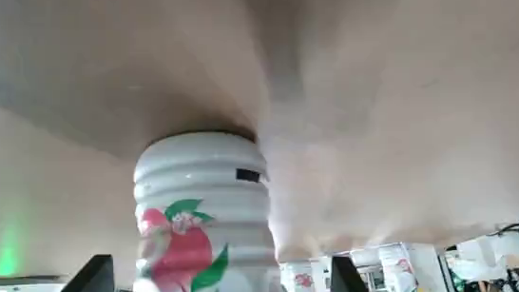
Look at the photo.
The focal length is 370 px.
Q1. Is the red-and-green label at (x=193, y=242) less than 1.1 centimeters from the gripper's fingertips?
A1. No

